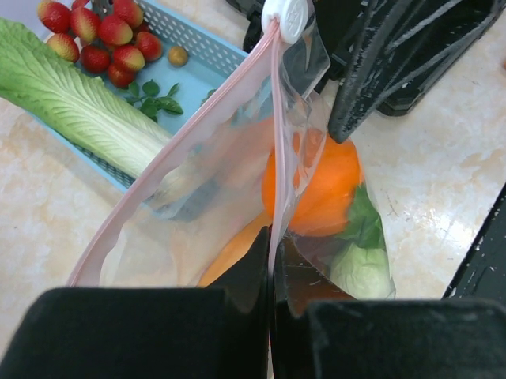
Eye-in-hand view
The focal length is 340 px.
Where along the depth axis is the blue basket at (216, 57), counting from the camera? I need it in cm. Just the number. 44.6
For alignment with the blue basket at (216, 57), what lateral step should the arm take? I need it in cm. Just the number. Count right as positive. -7.7
